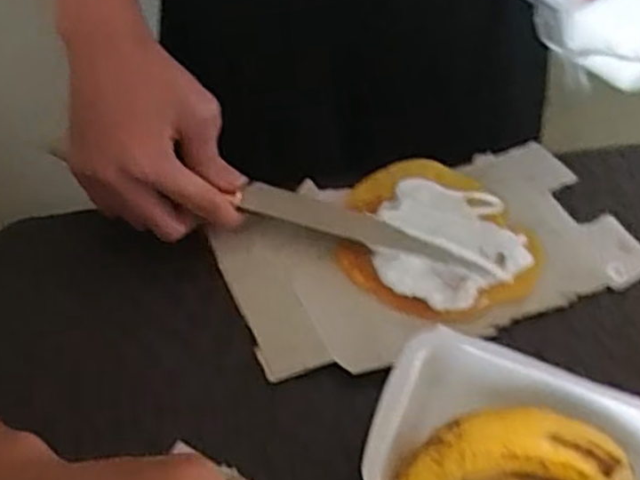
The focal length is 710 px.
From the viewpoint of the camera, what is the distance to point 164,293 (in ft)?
1.410

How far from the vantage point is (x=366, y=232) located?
1.552 ft

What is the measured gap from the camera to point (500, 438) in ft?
1.159

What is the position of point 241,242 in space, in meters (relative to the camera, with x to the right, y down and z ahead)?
(-0.052, 0.001, 0.459)

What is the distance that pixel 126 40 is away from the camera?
409mm

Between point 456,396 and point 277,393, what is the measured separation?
0.093m

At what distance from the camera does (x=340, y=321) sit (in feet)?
1.383

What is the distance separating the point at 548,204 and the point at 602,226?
37mm

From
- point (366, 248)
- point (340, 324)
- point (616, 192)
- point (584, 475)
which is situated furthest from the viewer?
point (616, 192)

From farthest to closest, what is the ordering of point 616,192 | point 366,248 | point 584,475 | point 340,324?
point 616,192 → point 366,248 → point 340,324 → point 584,475

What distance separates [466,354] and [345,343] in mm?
65

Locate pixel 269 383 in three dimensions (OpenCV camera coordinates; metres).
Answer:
(-0.029, 0.077, 0.394)

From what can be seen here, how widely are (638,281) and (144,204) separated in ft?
1.042

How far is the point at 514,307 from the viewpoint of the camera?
451 millimetres

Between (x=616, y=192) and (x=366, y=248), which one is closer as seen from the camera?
(x=366, y=248)

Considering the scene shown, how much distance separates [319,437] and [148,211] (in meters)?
0.163

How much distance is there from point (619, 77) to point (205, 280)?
0.278m

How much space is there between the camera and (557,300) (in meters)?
0.464

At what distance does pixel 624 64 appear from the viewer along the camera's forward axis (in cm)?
43.2

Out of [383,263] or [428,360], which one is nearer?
[428,360]

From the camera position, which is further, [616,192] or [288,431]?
[616,192]

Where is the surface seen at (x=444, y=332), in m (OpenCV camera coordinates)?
(0.065, 0.049, 0.397)

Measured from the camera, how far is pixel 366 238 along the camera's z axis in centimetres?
47.0
